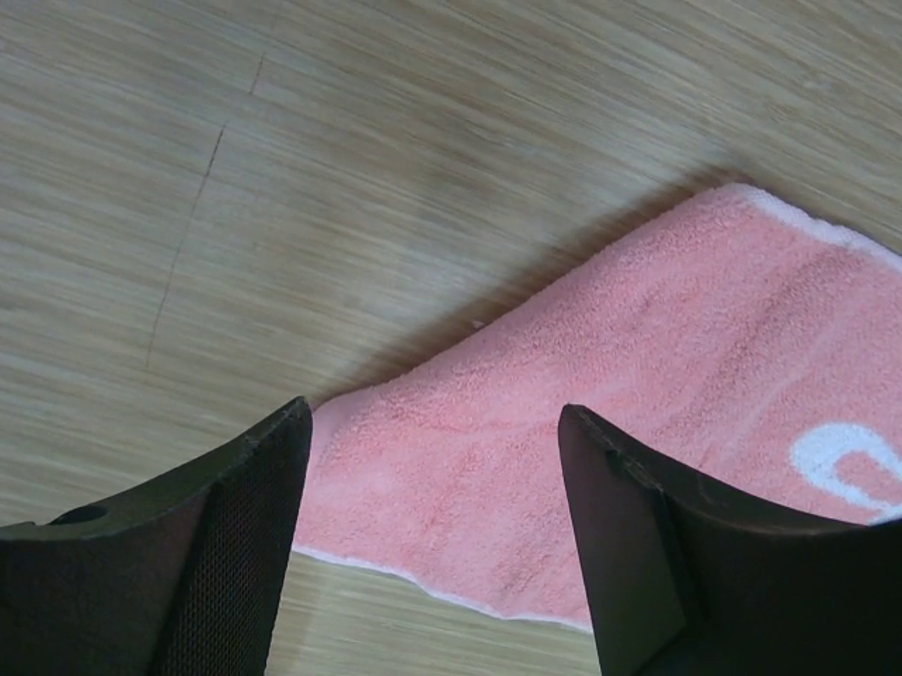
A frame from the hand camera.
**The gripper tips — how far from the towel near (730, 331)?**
12.6 cm

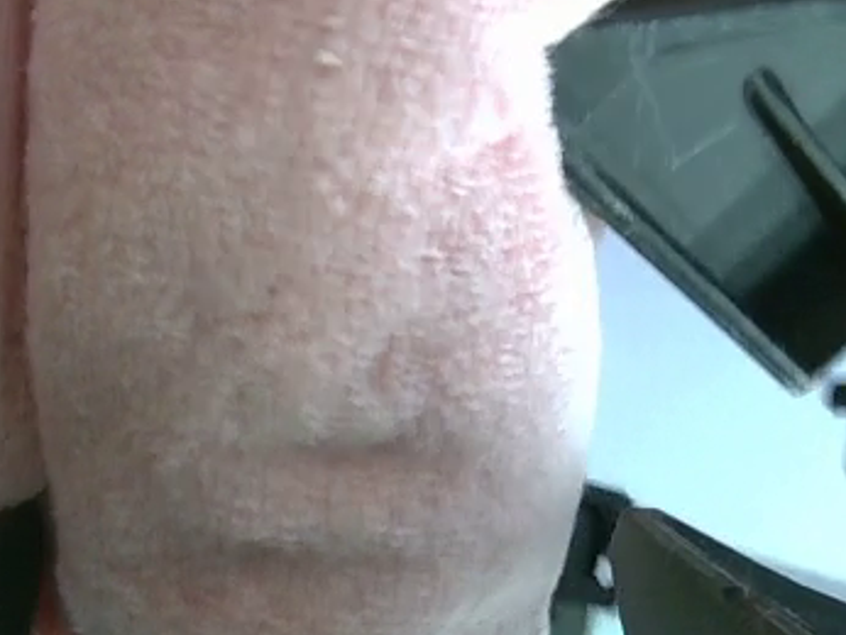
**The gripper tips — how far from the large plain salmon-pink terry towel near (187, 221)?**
6.8 cm

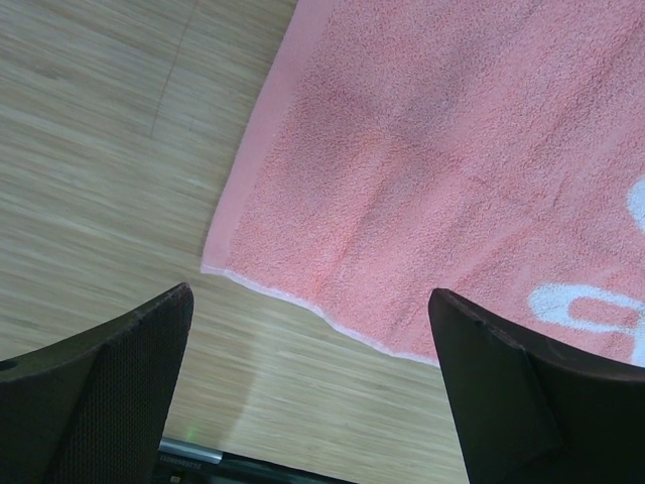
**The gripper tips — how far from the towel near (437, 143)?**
10.9 cm

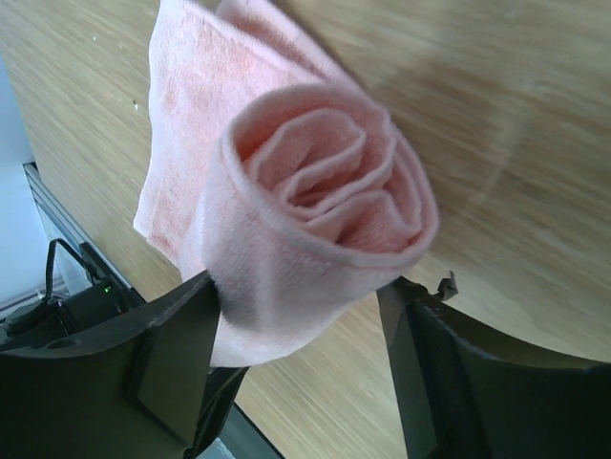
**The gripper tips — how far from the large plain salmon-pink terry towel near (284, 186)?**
5.1 cm

